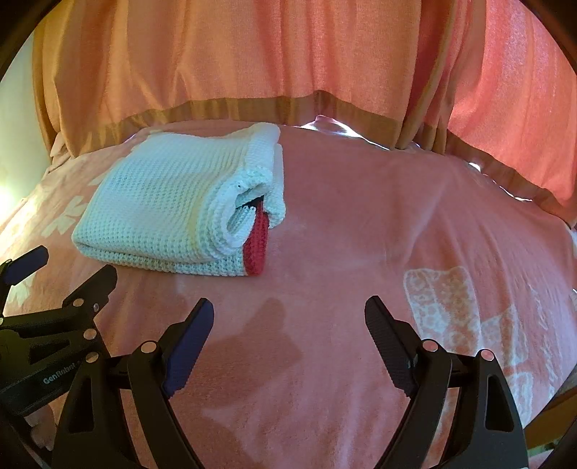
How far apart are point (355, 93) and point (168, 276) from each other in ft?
1.486

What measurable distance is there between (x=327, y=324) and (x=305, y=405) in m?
0.072

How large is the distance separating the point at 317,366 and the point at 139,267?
0.189m

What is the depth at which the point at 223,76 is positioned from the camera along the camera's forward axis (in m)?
0.358

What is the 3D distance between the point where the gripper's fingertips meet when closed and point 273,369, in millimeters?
66

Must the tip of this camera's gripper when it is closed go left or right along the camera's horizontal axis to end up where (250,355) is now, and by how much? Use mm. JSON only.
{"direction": "left", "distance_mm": 31}

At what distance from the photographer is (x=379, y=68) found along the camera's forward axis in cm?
29.5

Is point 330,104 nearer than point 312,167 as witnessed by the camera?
No

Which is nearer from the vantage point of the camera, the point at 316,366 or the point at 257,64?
the point at 316,366

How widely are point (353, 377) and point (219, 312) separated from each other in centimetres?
12.5

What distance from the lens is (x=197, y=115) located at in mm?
426

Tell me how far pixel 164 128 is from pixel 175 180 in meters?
0.375

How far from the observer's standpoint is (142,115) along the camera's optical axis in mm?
385

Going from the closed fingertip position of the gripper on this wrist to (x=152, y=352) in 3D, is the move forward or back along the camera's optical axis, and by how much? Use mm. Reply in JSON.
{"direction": "back", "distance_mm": 67}

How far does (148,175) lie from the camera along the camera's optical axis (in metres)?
0.199

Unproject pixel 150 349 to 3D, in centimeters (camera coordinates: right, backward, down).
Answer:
(-5.3, -6.4, 4.1)

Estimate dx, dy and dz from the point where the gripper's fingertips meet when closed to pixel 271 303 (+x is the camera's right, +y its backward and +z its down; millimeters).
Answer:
(-16, -57, 18)

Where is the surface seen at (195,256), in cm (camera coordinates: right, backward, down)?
(-7.3, -16.3, 1.2)

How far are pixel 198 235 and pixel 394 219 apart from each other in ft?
0.782

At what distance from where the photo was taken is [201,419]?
0.114m

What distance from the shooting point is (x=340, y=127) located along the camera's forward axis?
44.7 cm

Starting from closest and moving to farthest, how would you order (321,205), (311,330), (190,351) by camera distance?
(190,351), (311,330), (321,205)

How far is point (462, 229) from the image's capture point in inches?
10.49

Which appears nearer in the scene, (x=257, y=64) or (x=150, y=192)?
(x=150, y=192)

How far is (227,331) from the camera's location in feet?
0.547

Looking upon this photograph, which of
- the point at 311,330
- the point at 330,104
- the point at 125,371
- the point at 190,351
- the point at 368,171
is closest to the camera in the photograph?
the point at 125,371

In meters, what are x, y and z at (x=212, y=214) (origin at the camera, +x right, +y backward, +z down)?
(-0.057, -0.159, -0.021)
